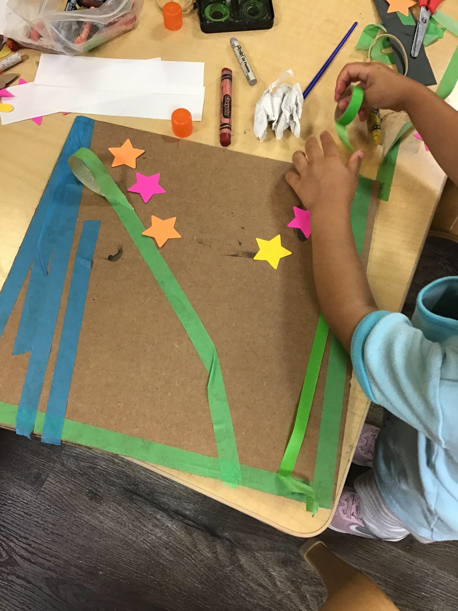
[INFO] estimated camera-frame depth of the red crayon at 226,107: 66.7cm
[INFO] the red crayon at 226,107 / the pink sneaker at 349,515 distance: 63.2cm
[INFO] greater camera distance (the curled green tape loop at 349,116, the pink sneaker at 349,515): the pink sneaker
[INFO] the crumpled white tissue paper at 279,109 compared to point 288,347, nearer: point 288,347
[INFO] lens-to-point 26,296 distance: 58.9cm
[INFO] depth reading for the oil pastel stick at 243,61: 69.8cm
